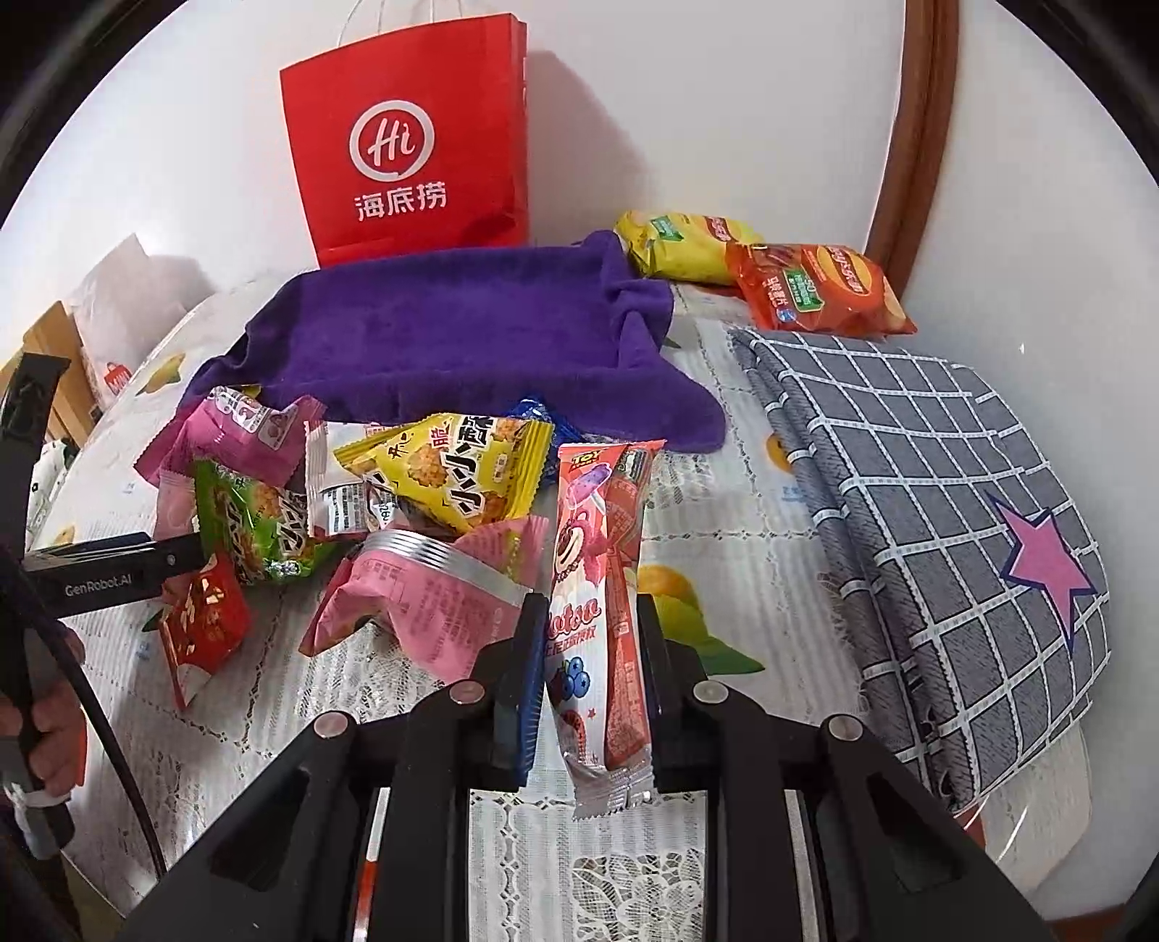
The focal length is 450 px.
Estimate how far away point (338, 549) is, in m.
0.188
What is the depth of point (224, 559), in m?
0.157
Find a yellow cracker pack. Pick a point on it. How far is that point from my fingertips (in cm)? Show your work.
Where the fingertips would meet: at (592, 615), depth ≈ 12.9 cm
Yellow cracker pack: at (455, 472), depth ≈ 17.2 cm
Forward = object depth − fingertip depth = 17.2 − 12.9 = 4.3 cm
Right of the fingertips ≈ -5.4 cm
Down from the fingertips ≈ -4.5 cm
Distance = √(forward² + right² + down²) = √(4.3² + (-5.4)² + (-4.5)²) = 8.2 cm
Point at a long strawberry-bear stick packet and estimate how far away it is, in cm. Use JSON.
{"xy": [600, 580], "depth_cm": 10.4}
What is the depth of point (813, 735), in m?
0.065
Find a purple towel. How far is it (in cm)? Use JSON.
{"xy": [463, 326], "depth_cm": 32.7}
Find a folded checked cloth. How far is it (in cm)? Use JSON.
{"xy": [942, 507], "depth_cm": 19.5}
